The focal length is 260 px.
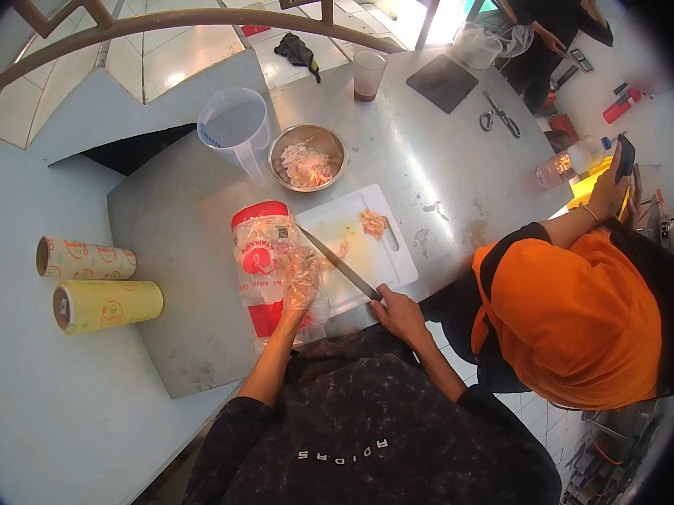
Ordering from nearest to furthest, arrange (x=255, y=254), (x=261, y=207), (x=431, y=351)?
(x=431, y=351), (x=255, y=254), (x=261, y=207)

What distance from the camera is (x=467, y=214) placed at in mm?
611

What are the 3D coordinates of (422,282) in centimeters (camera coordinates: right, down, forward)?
(20.7, 7.1, 59.5)

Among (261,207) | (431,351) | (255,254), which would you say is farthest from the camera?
(261,207)

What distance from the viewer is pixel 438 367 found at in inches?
16.04

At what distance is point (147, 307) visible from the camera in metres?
0.495

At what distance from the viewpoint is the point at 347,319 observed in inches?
22.83

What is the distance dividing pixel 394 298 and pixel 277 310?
25.5cm

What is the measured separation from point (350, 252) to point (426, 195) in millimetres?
245

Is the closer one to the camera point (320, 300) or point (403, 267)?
point (320, 300)

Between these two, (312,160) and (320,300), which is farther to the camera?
(312,160)

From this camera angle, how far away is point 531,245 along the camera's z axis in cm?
28.5

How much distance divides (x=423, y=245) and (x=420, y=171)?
0.196 m

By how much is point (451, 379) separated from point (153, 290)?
705 mm

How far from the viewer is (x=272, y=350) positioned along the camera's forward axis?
39.5cm

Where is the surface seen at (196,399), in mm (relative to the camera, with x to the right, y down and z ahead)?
(-465, 498, 669)

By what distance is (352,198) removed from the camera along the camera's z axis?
0.606 meters

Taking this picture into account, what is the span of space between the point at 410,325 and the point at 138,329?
2.368 feet

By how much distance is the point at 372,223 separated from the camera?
588mm

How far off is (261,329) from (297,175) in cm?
37.0

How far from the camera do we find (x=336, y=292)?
1.894 ft

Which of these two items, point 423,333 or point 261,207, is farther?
point 261,207

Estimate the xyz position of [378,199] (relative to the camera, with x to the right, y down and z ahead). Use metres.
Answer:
(0.100, -0.126, 0.604)
